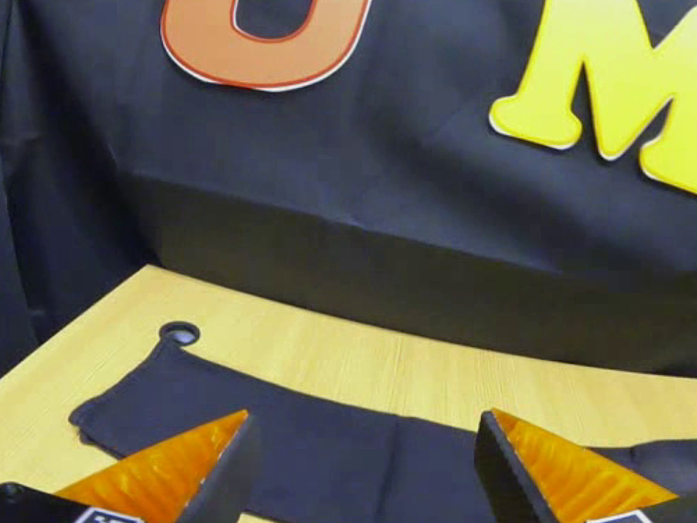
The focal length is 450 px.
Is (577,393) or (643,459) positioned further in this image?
(577,393)

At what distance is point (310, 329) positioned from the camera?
616mm

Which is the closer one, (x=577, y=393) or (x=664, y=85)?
(x=664, y=85)

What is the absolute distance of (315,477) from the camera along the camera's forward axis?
1.213ft

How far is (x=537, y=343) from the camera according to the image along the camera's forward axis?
2.054ft

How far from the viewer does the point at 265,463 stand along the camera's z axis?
1.225 feet

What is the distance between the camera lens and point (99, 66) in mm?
505

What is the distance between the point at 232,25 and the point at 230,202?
0.264m

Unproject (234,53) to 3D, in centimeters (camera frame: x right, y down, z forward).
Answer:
(-14.7, -29.2, 49.1)

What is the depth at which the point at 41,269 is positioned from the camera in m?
0.663

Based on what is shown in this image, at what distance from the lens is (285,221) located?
56.6 centimetres

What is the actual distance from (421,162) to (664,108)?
32.9 cm

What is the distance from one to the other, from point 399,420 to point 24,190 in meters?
0.690

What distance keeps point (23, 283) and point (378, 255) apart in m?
0.622

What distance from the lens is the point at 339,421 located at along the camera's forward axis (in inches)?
17.57

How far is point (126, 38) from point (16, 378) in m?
0.511

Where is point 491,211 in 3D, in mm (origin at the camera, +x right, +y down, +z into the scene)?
(173, -69, 519)

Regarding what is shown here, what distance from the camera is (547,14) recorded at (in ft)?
1.346

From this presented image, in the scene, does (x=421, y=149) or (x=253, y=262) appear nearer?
(x=421, y=149)

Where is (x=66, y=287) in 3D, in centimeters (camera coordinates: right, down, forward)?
(-51.8, 5.9, 70.0)

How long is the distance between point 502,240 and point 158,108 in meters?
0.494
